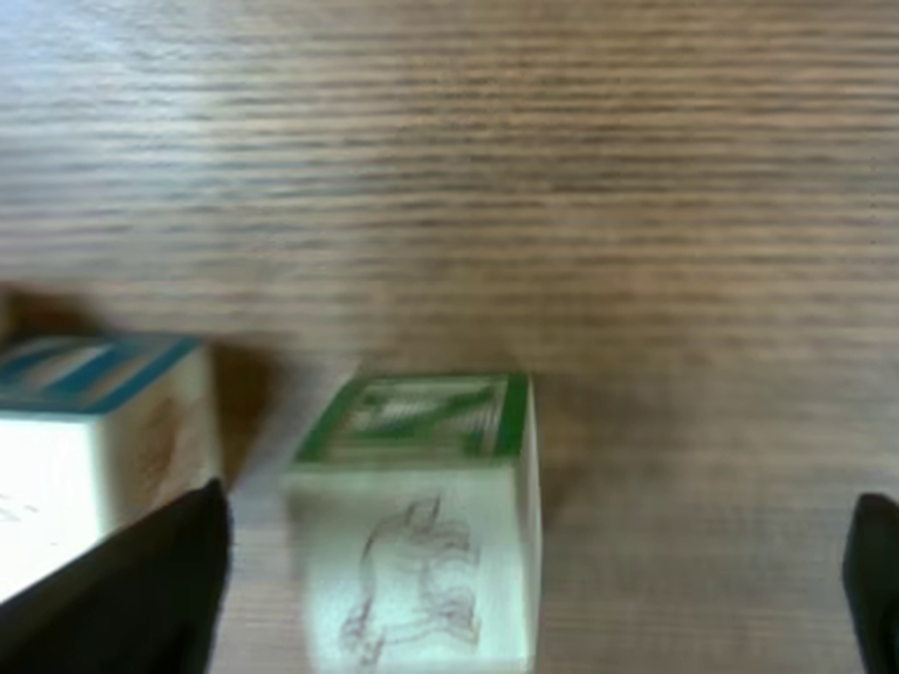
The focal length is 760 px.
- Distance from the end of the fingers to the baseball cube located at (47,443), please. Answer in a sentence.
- Right now, the baseball cube located at (47,443) is 0.061 metres from the gripper tips.
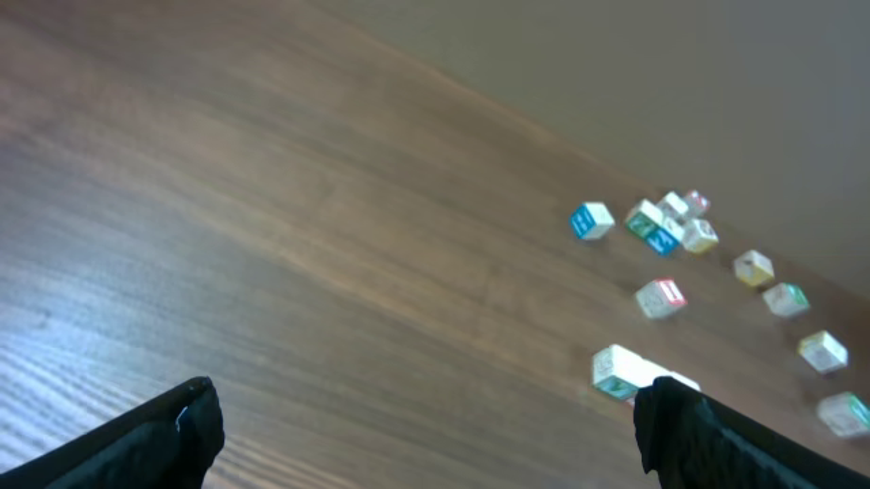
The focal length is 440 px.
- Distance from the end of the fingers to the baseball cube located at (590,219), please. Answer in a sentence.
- Right now, the baseball cube located at (590,219) is 0.431 metres from the gripper tips.
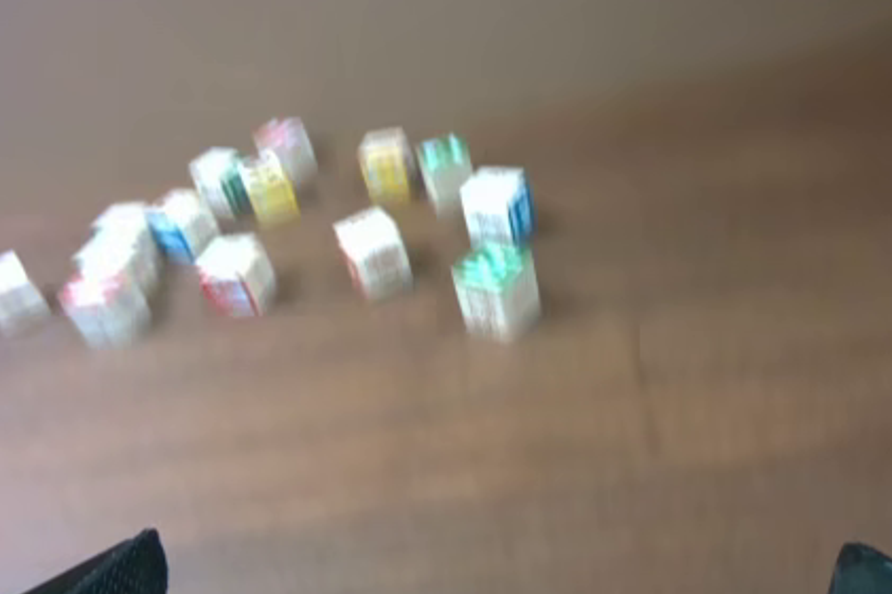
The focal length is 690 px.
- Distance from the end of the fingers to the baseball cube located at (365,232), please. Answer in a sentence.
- Right now, the baseball cube located at (365,232) is 0.318 metres from the gripper tips.
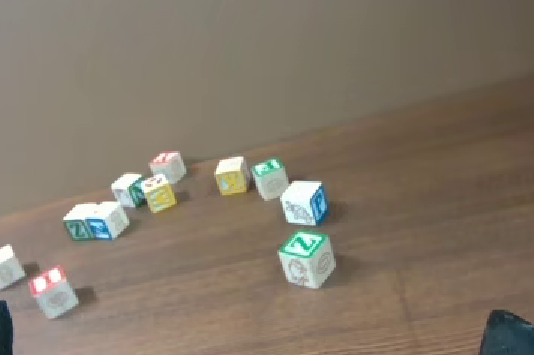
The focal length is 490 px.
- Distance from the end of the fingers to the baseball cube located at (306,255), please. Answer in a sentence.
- Right now, the baseball cube located at (306,255) is 0.274 metres from the gripper tips.
